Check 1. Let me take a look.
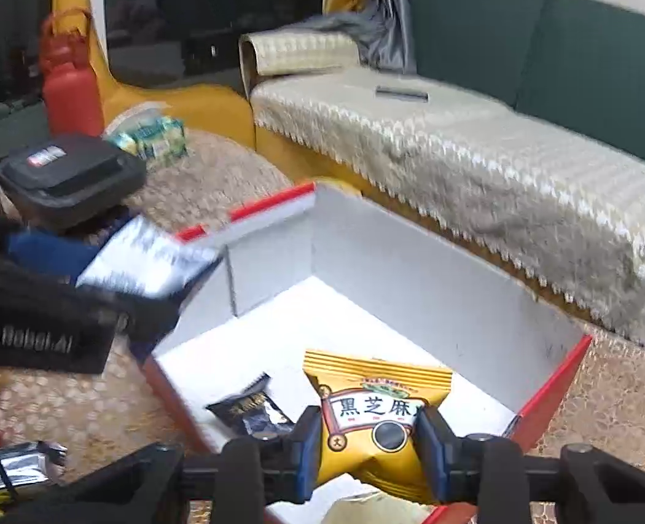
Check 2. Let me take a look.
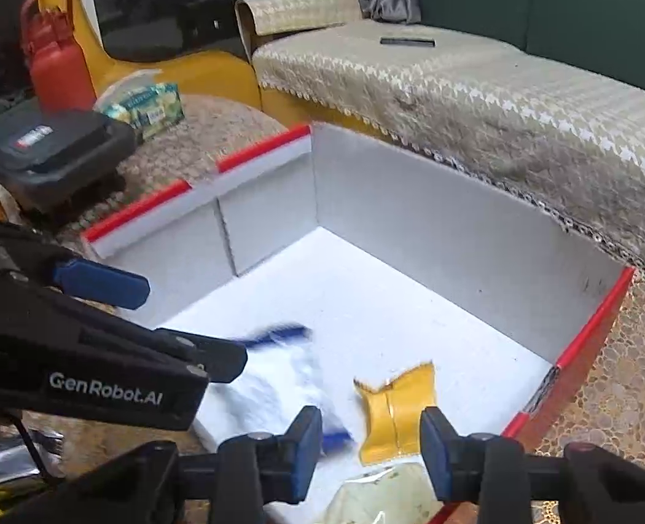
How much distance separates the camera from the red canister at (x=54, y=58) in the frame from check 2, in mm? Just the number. 590
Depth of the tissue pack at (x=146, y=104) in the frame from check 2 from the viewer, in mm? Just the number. 668
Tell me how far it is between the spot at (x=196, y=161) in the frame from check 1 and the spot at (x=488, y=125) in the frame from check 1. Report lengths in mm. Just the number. 812
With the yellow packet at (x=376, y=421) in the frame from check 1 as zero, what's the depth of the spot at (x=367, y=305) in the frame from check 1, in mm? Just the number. 296
